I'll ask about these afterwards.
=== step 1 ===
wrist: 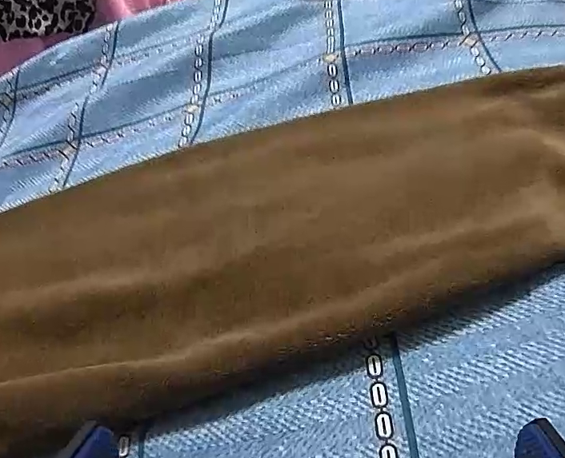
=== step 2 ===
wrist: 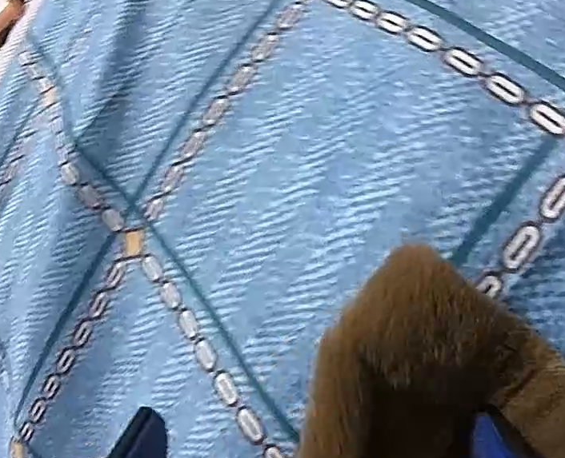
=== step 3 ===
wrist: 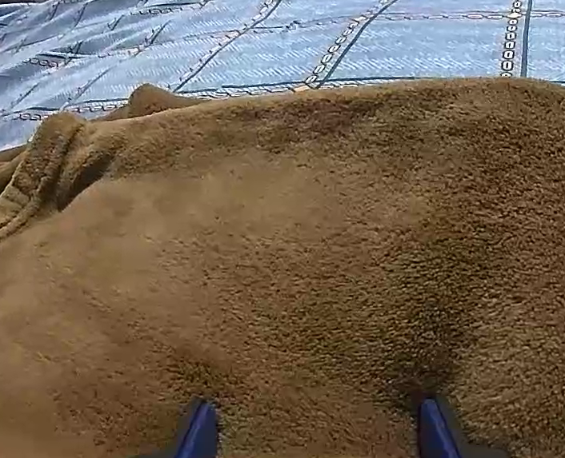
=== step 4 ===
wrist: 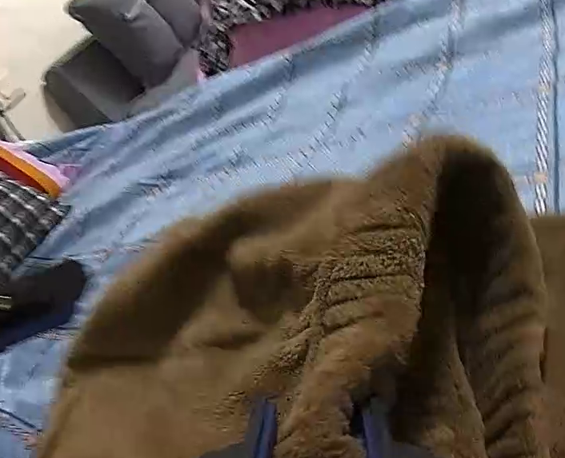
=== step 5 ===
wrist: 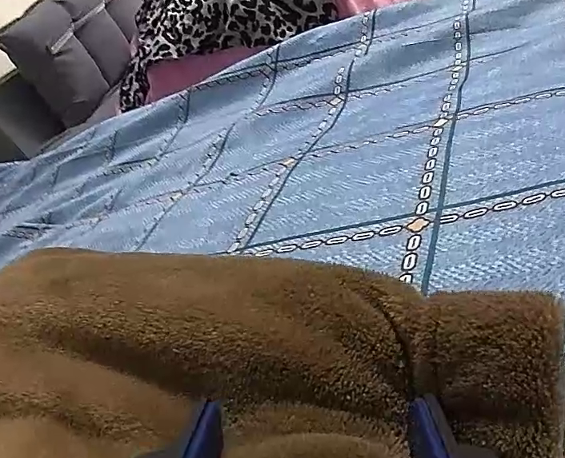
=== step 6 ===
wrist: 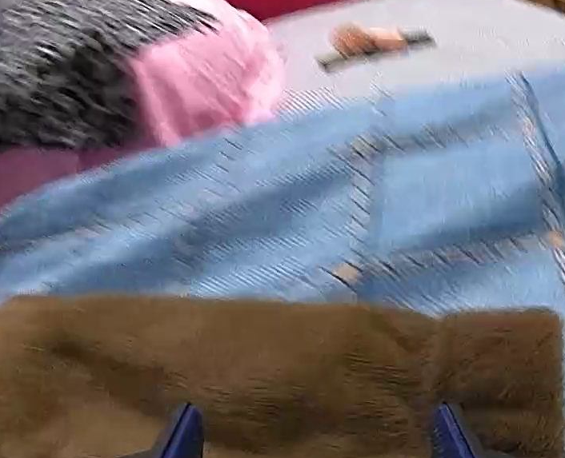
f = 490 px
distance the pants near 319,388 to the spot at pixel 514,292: 15 centimeters
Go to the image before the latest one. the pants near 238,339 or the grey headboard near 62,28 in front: the pants
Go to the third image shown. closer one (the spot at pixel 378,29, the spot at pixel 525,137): the spot at pixel 525,137
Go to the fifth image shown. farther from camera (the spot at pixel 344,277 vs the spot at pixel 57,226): the spot at pixel 57,226
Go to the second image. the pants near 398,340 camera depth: 10 centimeters
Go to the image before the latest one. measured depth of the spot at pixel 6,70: 144 centimeters
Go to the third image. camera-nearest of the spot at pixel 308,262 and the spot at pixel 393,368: the spot at pixel 393,368
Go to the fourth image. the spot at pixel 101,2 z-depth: 134 centimeters
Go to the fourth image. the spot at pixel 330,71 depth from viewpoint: 68 centimeters
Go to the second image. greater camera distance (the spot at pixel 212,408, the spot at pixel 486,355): the spot at pixel 212,408
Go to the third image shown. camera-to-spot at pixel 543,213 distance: 12 centimeters
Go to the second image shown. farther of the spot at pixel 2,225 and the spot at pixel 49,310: the spot at pixel 2,225
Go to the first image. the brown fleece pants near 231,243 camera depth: 29 centimeters
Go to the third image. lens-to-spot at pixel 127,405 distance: 13 centimeters
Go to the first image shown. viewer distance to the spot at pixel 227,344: 23 centimeters
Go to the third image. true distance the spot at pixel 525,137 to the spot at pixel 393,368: 8 centimeters
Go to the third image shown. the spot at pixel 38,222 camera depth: 22 centimeters
